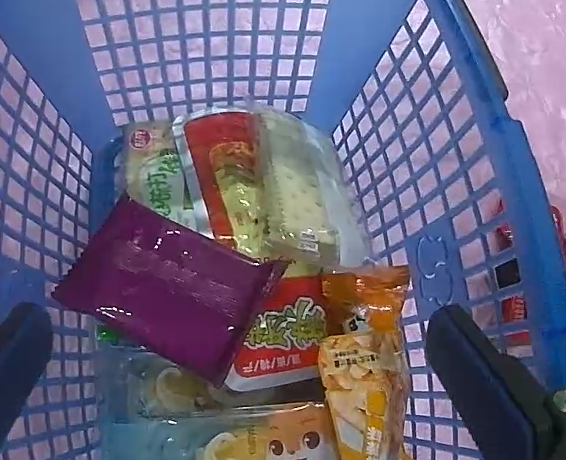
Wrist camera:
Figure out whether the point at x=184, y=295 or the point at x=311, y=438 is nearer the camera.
The point at x=311, y=438.
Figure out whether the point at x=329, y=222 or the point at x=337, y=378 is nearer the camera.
The point at x=337, y=378.
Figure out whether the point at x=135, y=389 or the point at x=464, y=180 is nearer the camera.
The point at x=464, y=180.
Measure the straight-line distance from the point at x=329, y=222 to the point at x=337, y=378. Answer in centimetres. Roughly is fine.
Approx. 6 cm.
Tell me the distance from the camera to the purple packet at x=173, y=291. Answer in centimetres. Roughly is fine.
Approx. 16 cm.
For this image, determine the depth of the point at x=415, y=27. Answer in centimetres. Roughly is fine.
Approx. 15 cm.
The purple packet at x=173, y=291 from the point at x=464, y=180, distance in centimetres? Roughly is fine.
Approx. 11 cm.
